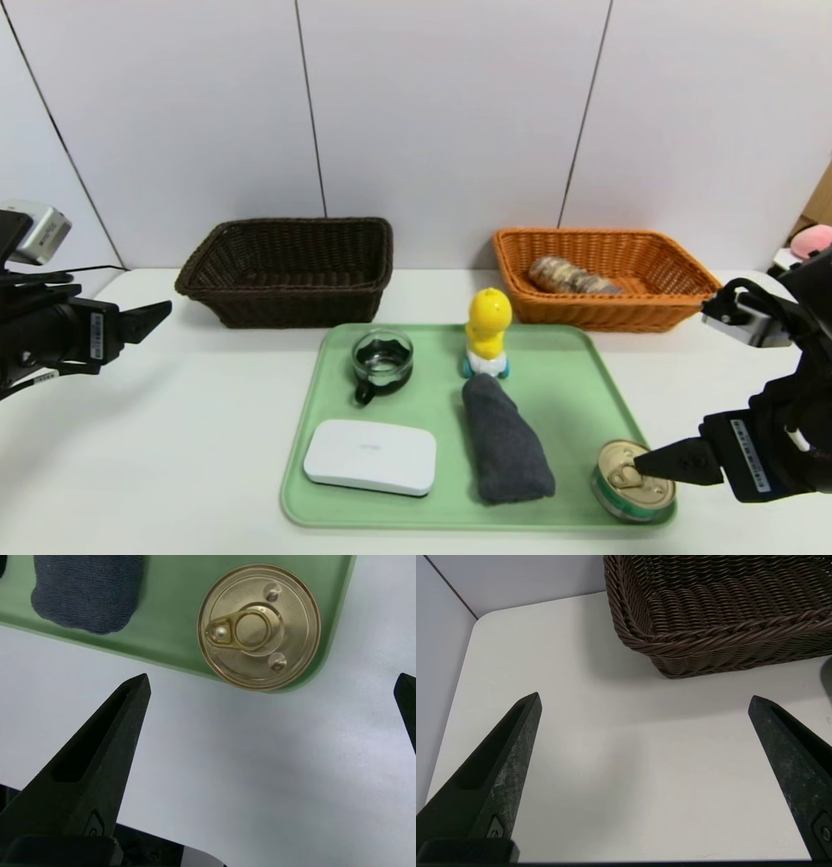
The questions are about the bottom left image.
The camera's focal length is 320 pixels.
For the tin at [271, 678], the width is 69 millimetres.
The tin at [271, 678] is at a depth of 182 millimetres.
